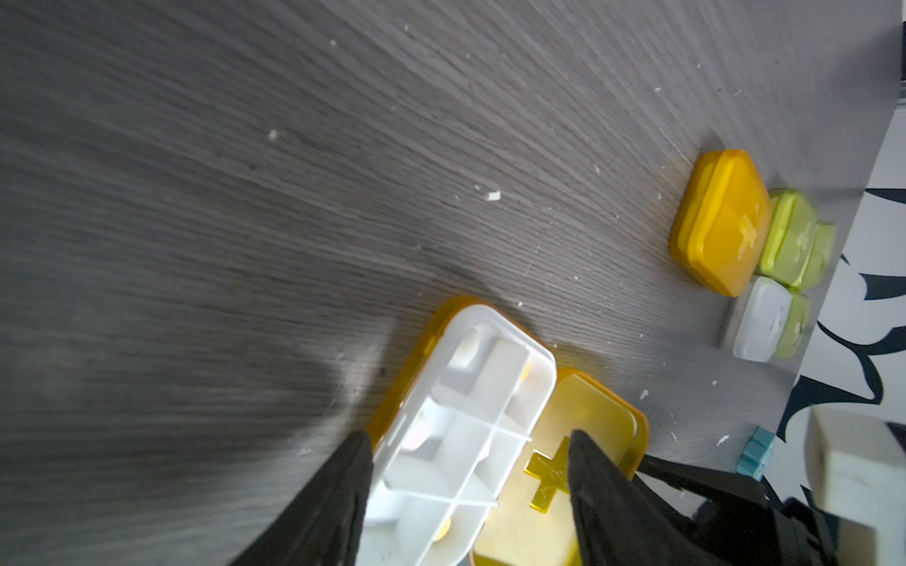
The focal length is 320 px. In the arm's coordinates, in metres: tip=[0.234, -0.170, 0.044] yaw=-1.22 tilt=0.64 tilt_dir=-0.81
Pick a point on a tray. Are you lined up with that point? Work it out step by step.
Tray: pixel (461, 430)
Going straight down, the gripper lands at: (428, 414)
Offset right in the image ≈ 0.012 m
Offset up in the image ≈ -0.009 m
Image right, in the arm's axes = (cos(yaw), sin(yaw)) = (cos(-1.22), sin(-1.22)) = (0.344, -0.939)
Image up, in the arm's axes = (-sin(yaw), cos(yaw)) = (0.939, 0.344)
Move = offset right · image right + offset up · image up = 0.012 · (0.344, -0.939) + (-0.009) · (0.939, 0.344) = (-0.004, -0.014) m
Goal = tip + move = (0.234, -0.170) + (-0.004, -0.014) = (0.230, -0.184) m
Distance to move = √((-0.004)² + (-0.014)²) = 0.015 m
Lined up (within 0.02 m)? 0.015 < 0.02, so yes
